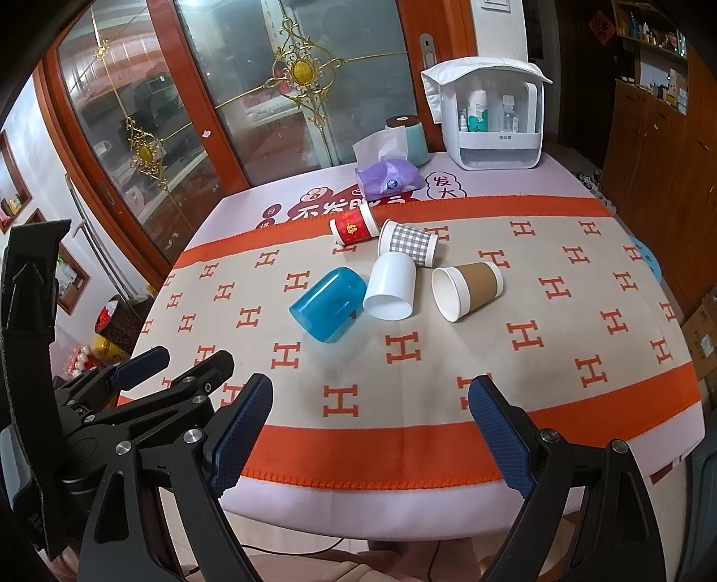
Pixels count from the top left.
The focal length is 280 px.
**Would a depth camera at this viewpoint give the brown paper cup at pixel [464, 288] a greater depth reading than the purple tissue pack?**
No

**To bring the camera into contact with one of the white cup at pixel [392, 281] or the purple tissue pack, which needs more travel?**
The purple tissue pack

